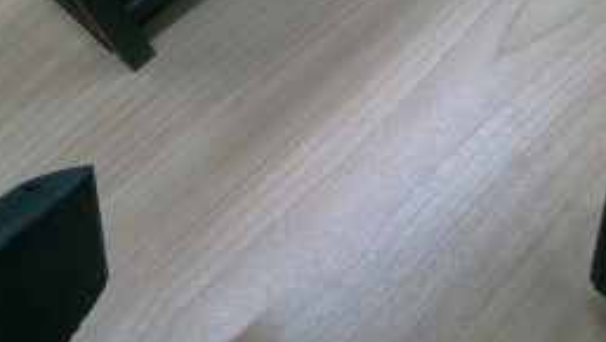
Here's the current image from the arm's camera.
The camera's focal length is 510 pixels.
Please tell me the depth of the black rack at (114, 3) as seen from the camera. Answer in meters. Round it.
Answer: 0.12
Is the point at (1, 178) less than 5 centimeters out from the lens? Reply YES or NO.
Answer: NO
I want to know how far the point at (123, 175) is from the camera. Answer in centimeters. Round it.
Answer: 11
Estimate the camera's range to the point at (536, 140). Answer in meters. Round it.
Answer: 0.09
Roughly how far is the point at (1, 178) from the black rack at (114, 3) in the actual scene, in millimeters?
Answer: 50
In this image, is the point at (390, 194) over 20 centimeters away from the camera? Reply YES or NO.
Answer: NO
